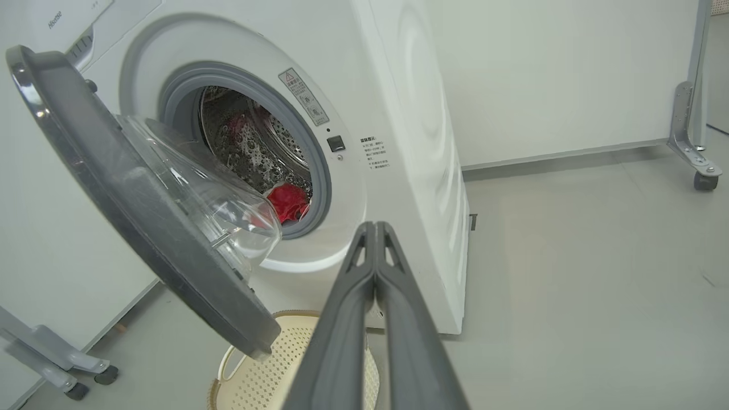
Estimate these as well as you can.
Estimate depth: the clothes @ (287, 201). Give it in cm. 63.8 cm
Is the spot at (57, 79) farther from the camera than the spot at (415, 162), or is it the other way around? The spot at (415, 162)
Straight-line distance, the clothes @ (287, 201) to the spot at (212, 38) in cm? 33.5 cm
What's the camera depth reading for the spot at (212, 38) in cm? 36.4 cm
In terms of distance to the camera, which is greater: the spot at (405, 89) or the spot at (523, 15)? The spot at (523, 15)
For this image, determine the depth of the spot at (558, 384). Give it in cm. 47.0 cm
What's the camera depth reading for the spot at (267, 390) in cm? 60.1 cm
